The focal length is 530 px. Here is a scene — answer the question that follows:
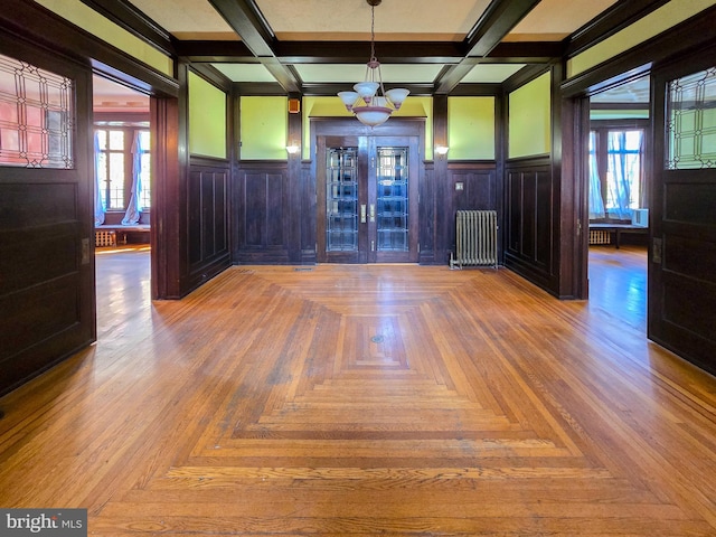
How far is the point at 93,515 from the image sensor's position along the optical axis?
2203mm

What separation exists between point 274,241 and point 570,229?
4.97 metres

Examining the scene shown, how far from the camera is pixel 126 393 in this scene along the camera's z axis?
11.6ft

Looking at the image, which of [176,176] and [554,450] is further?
[176,176]

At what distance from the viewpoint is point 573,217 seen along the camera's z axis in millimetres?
6523

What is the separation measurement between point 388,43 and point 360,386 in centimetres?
441

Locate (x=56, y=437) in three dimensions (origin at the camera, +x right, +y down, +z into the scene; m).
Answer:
(-1.62, 0.91, 2.88)

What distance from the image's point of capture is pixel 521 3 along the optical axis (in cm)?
456

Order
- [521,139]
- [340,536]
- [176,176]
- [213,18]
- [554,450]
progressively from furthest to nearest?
[521,139]
[176,176]
[213,18]
[554,450]
[340,536]

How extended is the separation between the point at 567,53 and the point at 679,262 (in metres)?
3.13

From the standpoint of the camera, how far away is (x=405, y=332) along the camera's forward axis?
506 centimetres

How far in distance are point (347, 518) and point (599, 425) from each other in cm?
165

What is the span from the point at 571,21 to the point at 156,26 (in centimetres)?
433

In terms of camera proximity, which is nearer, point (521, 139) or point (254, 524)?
point (254, 524)

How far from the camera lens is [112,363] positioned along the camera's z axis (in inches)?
164

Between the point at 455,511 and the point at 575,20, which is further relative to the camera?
the point at 575,20

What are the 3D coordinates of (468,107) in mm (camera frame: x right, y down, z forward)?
(1898, -2766, 9211)

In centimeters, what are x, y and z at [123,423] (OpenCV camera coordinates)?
(-135, 89, 308)

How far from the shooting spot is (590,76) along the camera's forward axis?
5.57 m

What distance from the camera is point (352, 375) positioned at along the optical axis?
391 cm

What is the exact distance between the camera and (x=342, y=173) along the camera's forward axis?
9.50 m

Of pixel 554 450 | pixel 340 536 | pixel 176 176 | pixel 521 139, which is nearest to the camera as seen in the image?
pixel 340 536

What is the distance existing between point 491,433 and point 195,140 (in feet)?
19.1
